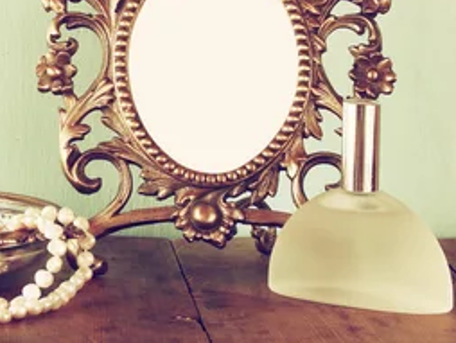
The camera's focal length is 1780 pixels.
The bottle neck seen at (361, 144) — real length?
50 mm.

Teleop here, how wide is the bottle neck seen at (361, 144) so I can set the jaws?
20 mm.

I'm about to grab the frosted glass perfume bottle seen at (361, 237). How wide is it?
85 mm.

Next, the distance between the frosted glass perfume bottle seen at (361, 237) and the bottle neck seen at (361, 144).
51 mm.

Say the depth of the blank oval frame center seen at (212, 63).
1033 mm.

